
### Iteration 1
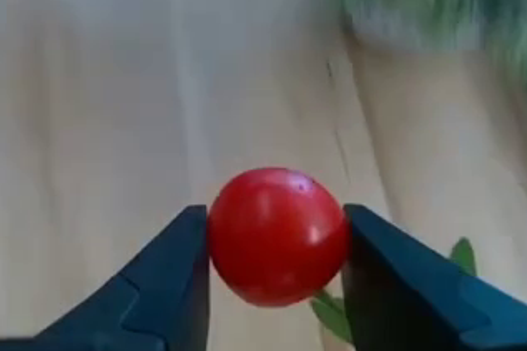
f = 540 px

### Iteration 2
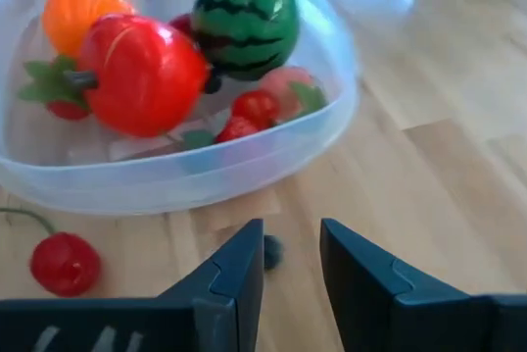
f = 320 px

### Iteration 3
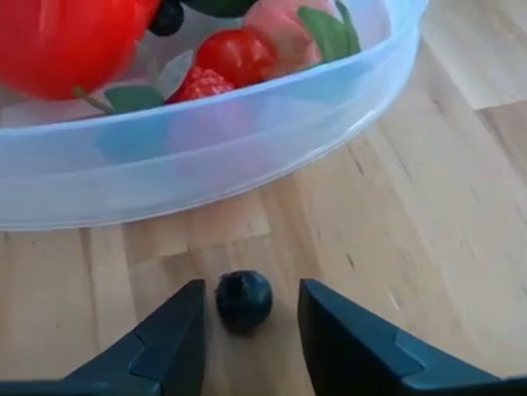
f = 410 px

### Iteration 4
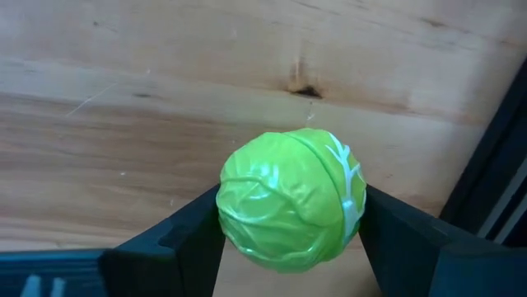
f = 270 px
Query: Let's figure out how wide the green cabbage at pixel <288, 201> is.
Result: about 48 millimetres
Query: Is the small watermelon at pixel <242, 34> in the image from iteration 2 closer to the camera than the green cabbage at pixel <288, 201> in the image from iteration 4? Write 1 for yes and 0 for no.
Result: 0
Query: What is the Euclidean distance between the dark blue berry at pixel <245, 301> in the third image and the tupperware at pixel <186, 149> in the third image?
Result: about 44 millimetres
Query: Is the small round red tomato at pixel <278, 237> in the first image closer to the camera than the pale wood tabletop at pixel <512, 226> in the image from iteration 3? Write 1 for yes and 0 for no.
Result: 1
